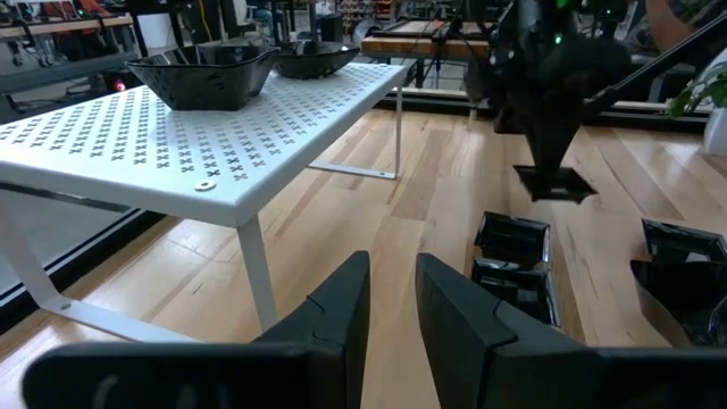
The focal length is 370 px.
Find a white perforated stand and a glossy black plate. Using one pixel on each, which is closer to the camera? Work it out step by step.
White perforated stand: at (198, 165), depth ≈ 19.1 cm
Glossy black plate: at (206, 78), depth ≈ 26.4 cm
Compare the depths: 19.1 < 26.4
Closer to the camera: white perforated stand
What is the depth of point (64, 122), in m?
0.255
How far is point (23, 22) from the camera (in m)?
2.714
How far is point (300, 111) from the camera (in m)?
0.270
